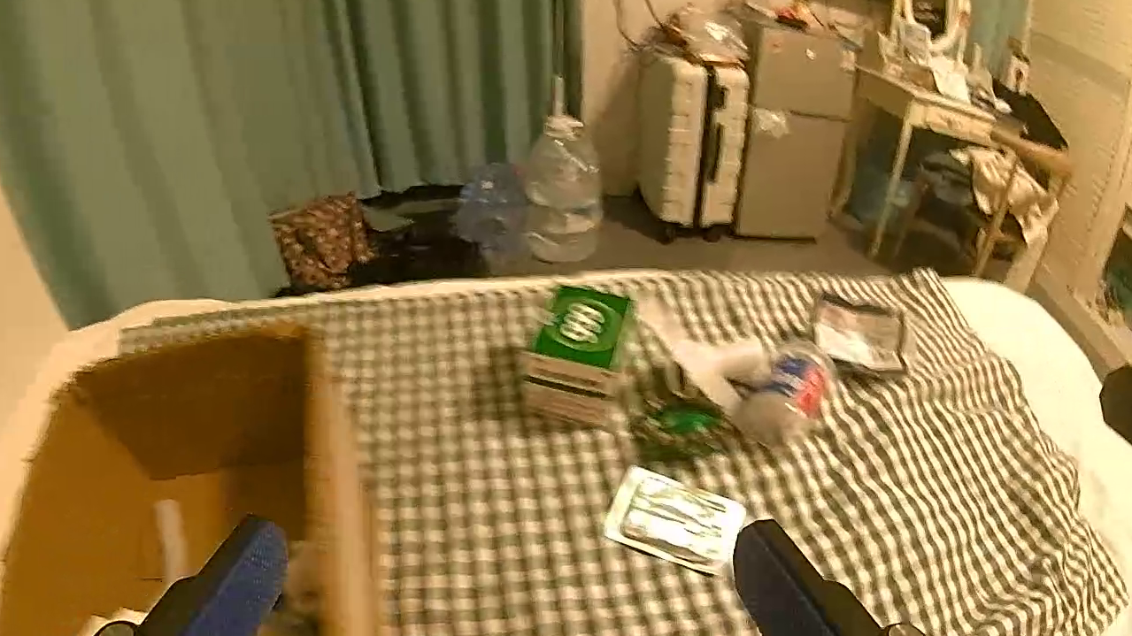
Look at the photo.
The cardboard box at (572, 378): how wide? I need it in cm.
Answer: 7.0
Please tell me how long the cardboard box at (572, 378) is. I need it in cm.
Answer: 10.9
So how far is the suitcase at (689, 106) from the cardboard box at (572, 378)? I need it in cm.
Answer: 140.9
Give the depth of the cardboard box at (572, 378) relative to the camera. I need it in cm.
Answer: 41.6
